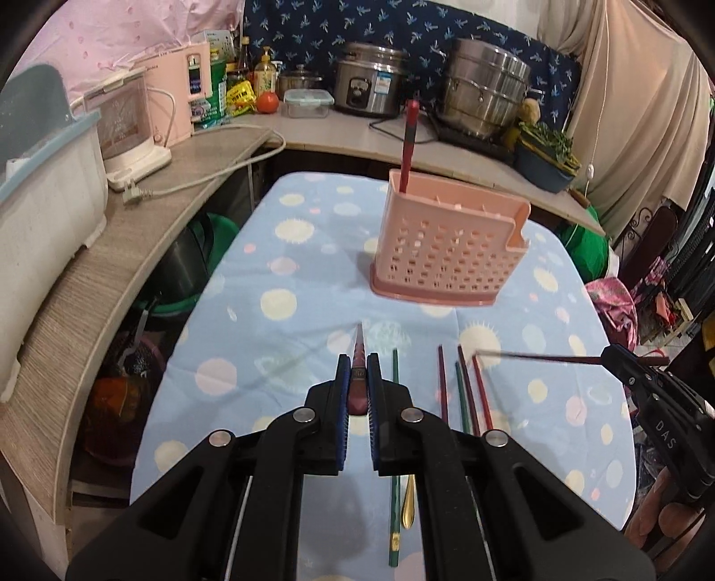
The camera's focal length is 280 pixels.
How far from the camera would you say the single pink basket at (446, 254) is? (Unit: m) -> ~0.296 meters.
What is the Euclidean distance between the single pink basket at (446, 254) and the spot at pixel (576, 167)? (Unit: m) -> ~0.732 meters.
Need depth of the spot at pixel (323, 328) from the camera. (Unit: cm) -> ~31.3 centimeters.
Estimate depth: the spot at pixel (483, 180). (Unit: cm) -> ~60.2 centimeters.
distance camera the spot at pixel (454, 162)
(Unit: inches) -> ~25.0 inches.
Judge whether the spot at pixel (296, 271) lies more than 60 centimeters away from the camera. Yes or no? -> No.
